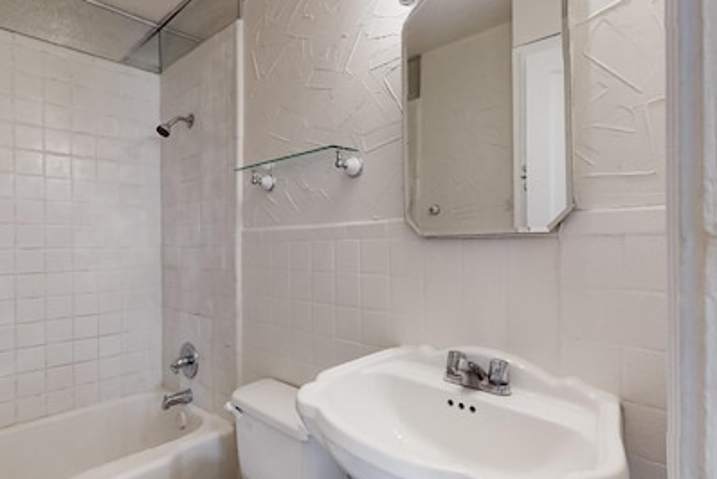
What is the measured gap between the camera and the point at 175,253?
2.09m

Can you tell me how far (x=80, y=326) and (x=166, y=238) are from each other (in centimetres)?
59

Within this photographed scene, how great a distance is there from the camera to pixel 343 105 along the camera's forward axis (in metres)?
1.33

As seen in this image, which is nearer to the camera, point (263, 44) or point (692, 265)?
point (692, 265)

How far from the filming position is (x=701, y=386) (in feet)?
0.89

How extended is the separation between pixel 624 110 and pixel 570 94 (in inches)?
4.2

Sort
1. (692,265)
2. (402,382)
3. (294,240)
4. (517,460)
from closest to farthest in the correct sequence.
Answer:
(692,265) → (517,460) → (402,382) → (294,240)

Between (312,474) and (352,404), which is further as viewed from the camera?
(312,474)

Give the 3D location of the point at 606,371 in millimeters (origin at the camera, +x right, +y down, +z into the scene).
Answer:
(477, 261, 874)

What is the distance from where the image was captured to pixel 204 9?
73.4 inches

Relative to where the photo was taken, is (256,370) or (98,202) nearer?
(256,370)

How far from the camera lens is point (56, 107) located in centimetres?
184

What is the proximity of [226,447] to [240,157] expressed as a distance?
118 centimetres

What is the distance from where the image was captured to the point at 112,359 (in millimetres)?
2008

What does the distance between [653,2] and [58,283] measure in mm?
2290

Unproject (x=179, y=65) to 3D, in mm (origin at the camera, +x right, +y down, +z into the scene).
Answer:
(-927, -881, 2058)

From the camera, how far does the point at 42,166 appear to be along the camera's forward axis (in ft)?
5.90

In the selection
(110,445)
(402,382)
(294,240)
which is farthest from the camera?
(110,445)

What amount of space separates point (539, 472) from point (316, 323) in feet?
2.54

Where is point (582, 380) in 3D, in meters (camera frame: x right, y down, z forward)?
(0.45, 0.29, 0.90)

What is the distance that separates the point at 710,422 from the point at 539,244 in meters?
0.72

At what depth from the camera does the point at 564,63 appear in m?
0.92

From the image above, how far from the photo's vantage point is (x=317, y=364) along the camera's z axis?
139 cm
